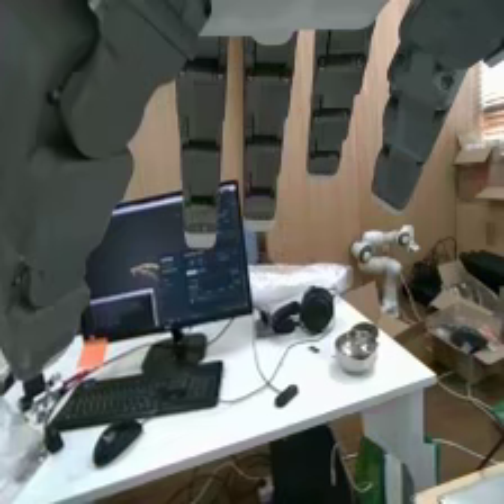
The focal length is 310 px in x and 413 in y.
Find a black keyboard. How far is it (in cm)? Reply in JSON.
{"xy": [187, 388], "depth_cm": 82.4}
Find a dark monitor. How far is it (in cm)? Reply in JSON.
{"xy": [145, 277], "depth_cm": 97.0}
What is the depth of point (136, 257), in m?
0.968
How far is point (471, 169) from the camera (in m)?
2.853
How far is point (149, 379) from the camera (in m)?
0.883
